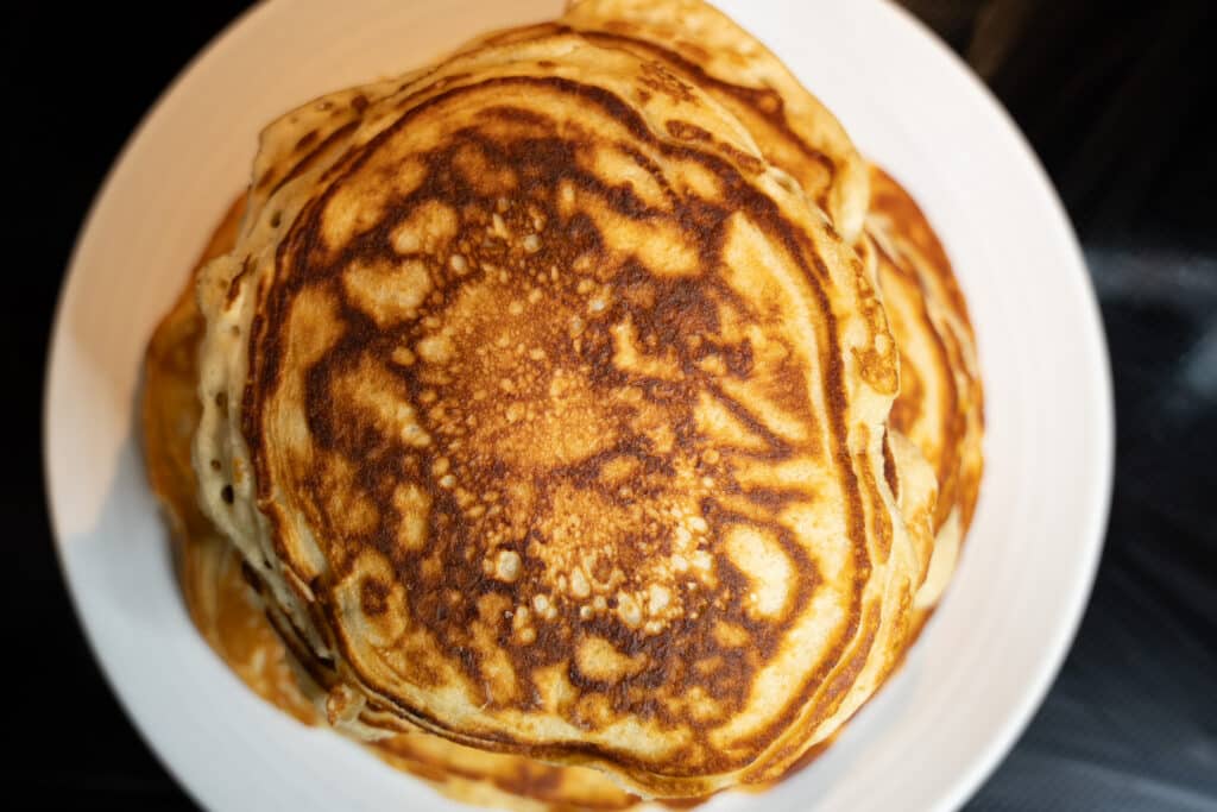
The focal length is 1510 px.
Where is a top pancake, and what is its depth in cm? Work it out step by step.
Pixel: (561, 423)
Edges: (330, 107), (805, 747)
Span in pixels = √((805 - 330)² + (747 - 107)²) = 797 px
True span ≈ 14.5 cm
Distance = focal length · true span / span in pixels = 1510 · 14.5 / 797 = 27.5 cm
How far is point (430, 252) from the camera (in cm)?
27.6
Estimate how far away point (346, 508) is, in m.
0.276
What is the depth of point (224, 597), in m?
0.342
